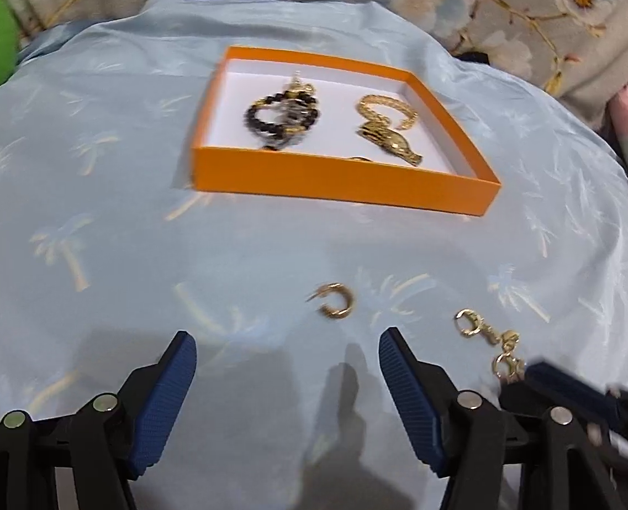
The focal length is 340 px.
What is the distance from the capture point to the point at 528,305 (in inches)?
7.29

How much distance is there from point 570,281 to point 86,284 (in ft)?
1.045

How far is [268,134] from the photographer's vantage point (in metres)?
0.243

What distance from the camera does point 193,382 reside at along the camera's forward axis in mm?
120

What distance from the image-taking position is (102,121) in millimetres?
221

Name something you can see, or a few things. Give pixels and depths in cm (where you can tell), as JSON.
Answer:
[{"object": "gold watch", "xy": [391, 142], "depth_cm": 25.9}, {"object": "dark bead bracelet", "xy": [283, 120]}, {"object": "orange box", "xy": [341, 187], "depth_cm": 20.1}, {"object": "gold bracelet", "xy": [388, 109]}, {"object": "light blue palm-print cloth", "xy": [65, 245], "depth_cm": 14.5}]

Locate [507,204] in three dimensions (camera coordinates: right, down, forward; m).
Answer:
(0.168, -0.042, 0.257)

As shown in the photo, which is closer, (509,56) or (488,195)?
(488,195)

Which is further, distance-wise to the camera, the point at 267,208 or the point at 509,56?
the point at 509,56

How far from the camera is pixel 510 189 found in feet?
0.906

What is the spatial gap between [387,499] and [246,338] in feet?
0.292

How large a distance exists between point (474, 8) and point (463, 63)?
0.104 meters

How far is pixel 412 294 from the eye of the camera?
17.3cm

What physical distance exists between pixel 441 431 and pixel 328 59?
354 mm

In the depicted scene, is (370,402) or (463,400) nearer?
(463,400)

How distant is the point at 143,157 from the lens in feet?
0.668

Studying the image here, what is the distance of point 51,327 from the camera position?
0.116m

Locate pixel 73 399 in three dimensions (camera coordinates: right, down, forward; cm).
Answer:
(-9.3, 5.9, 10.0)
